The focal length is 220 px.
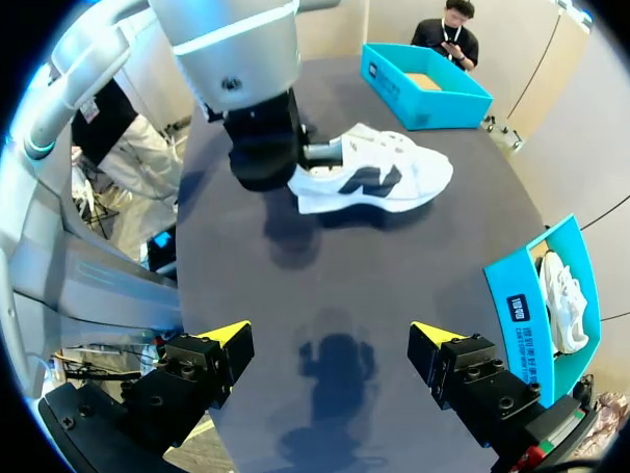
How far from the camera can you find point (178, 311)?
73.3 centimetres

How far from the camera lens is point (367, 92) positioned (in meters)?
0.60

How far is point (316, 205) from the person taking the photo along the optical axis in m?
0.36

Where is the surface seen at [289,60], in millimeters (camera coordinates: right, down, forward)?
(-23, -138, 130)

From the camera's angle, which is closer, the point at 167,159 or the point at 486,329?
the point at 486,329

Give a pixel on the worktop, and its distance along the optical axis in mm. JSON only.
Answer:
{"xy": [329, 260], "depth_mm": 404}

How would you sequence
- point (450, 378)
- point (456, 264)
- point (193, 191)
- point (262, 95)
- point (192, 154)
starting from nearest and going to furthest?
1. point (450, 378)
2. point (262, 95)
3. point (456, 264)
4. point (193, 191)
5. point (192, 154)

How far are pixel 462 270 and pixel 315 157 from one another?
356 millimetres

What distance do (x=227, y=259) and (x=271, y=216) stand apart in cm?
12.8

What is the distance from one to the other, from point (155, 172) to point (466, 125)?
152.0 centimetres

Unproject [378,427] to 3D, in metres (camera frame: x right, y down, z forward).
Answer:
(0.110, 0.351, 0.274)

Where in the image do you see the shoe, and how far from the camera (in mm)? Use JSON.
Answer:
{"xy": [381, 178], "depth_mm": 303}

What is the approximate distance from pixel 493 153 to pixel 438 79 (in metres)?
0.38

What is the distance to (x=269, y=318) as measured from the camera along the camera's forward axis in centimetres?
37.3

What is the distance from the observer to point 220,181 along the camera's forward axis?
0.50 m

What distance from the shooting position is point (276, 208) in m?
0.46

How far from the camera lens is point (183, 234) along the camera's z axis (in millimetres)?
456

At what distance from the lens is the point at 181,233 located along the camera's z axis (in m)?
0.46

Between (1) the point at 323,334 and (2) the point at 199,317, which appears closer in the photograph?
(1) the point at 323,334
